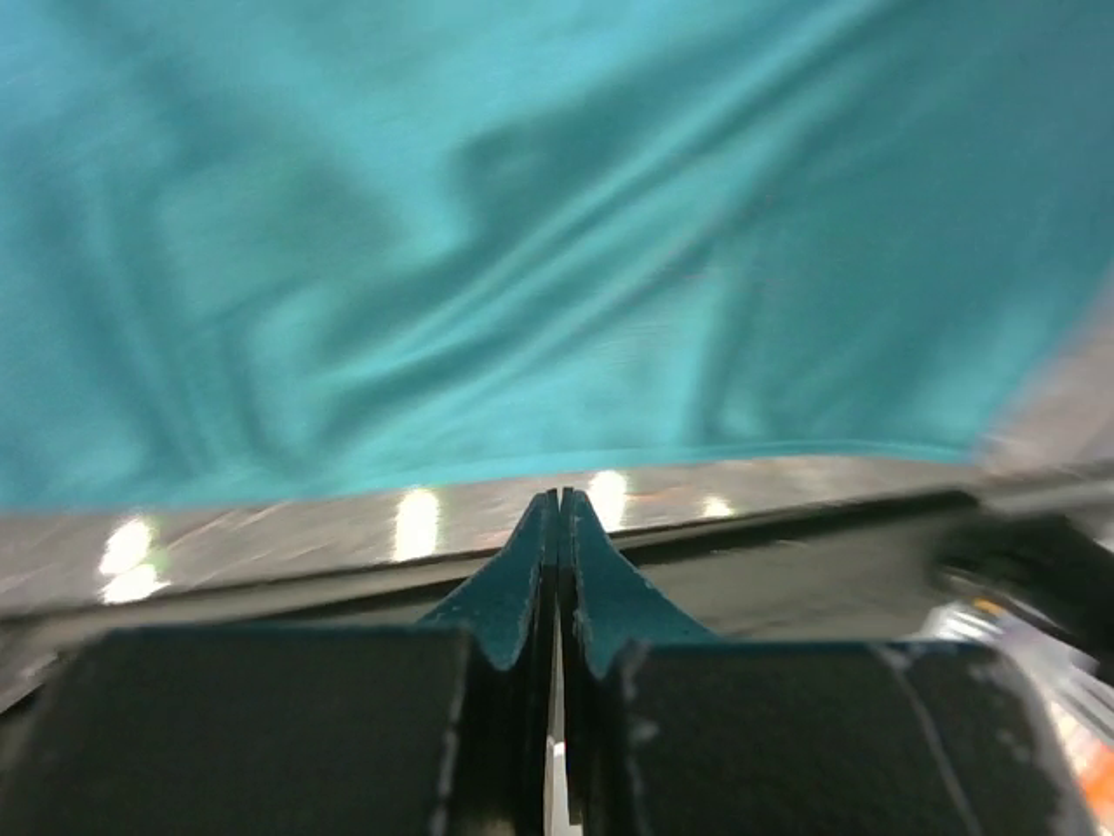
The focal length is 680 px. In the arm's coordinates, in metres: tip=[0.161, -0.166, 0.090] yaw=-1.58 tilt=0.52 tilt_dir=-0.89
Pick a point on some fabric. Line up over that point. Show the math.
Fabric: pixel (331, 248)
Going straight down, the gripper lands at: (450, 346)
Gap right in the picture ≈ -0.030 m
Gap up in the picture ≈ 0.037 m
Picture right, in the arm's axes = (cos(yaw), sin(yaw)) = (cos(-1.58), sin(-1.58)) = (-0.009, -1.000)
Picture up, in the arm's axes = (-sin(yaw), cos(yaw)) = (1.000, -0.009)
Move = gap right × picture right + gap up × picture up = -0.030 × (-0.009, -1.000) + 0.037 × (1.000, -0.009) = (0.037, 0.030) m
New position = tip + move = (0.161, -0.166) + (0.037, 0.030) = (0.198, -0.136) m
Distance to move = √(0.037² + 0.030²) = 0.048 m
Lined up already (within 0.02 m)? 0.048 ≥ 0.02, so no
